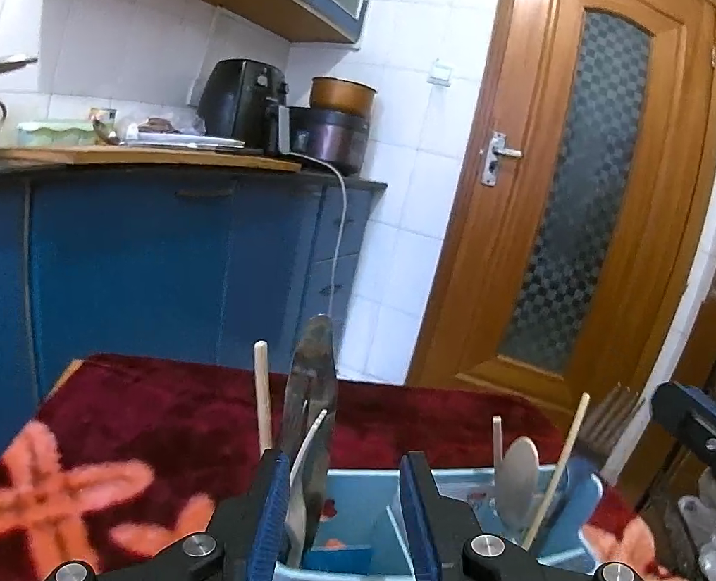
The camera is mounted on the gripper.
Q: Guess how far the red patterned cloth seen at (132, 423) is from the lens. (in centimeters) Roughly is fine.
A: 32
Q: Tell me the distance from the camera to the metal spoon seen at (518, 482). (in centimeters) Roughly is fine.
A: 18
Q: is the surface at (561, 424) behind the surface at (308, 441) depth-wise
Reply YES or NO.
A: YES
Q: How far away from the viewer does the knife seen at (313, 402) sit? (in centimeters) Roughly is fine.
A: 16
